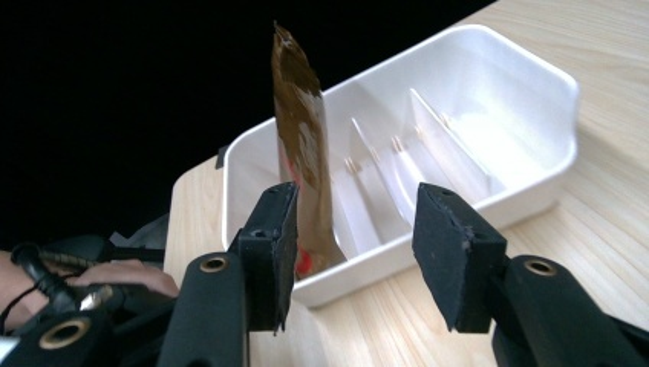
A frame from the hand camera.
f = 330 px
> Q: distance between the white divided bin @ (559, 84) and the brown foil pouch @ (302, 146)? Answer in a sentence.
The segment joining the white divided bin @ (559, 84) and the brown foil pouch @ (302, 146) has a length of 15.6 cm.
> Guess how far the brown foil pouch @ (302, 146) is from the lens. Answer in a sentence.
The brown foil pouch @ (302, 146) appears at a camera distance of 20.5 cm.
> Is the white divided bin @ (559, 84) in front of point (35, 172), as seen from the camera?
yes
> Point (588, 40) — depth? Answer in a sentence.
From the viewpoint of this photo, point (588, 40) is 33.3 cm away.
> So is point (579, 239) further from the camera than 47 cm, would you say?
no
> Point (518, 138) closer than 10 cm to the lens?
no
